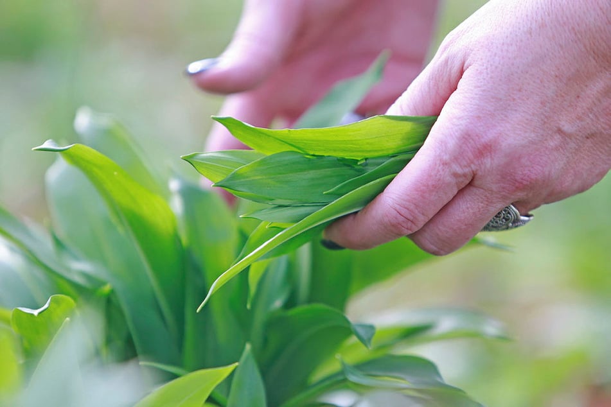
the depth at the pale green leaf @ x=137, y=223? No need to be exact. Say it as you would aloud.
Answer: forty centimetres
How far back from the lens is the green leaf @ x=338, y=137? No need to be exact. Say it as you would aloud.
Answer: thirty-five centimetres
